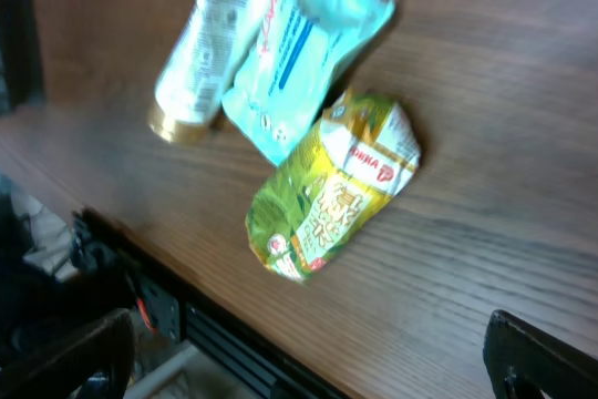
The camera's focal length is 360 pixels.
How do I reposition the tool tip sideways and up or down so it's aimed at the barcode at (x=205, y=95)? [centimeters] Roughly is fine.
Left by 8 centimetres, up by 3 centimetres
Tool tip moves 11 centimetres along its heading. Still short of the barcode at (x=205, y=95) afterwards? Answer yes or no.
Yes
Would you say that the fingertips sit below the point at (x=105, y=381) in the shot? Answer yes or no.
No
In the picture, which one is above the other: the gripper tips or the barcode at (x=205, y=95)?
The barcode at (x=205, y=95)
